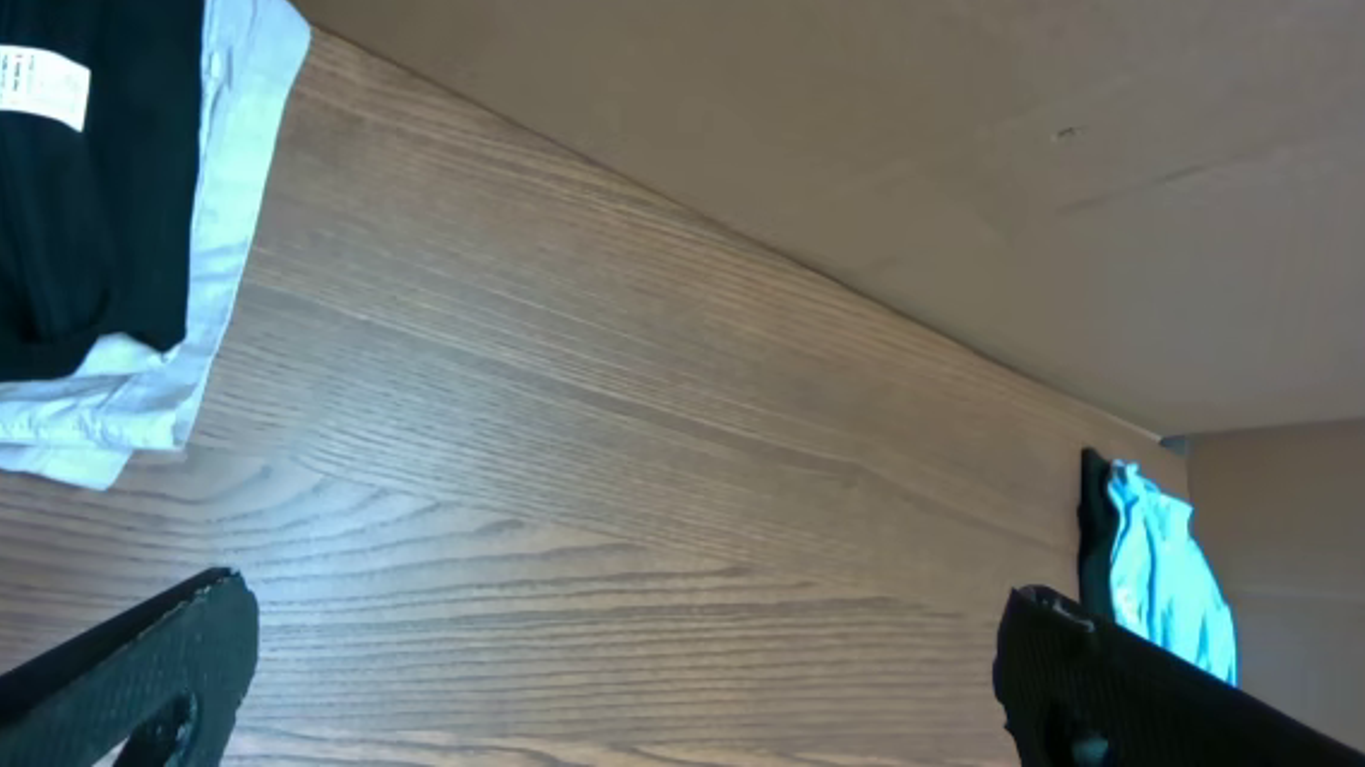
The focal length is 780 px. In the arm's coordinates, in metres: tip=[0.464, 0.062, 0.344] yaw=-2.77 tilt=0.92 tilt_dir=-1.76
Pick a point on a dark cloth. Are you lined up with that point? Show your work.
Dark cloth: at (20, 212)
Spot straight below the gripper: (199, 570)
Gap right in the image ≈ -0.088 m
Gap up in the image ≈ 0.120 m
Image right, in the arm's axes = (cos(yaw), sin(yaw)) = (cos(-2.77), sin(-2.77)) = (-0.932, -0.363)
Image up, in the arm's axes = (-sin(yaw), cos(yaw)) = (0.363, -0.932)
Move = gap right × image right + gap up × image up = -0.088 × (-0.932, -0.363) + 0.120 × (0.363, -0.932) = (0.126, -0.080) m
Target = tip + move = (0.464, 0.062) + (0.126, -0.080) = (0.590, -0.018) m
Distance to move = √(0.126² + (-0.080)²) = 0.149 m
Lined up (within 0.02 m)? 0.149 ≥ 0.02, so no
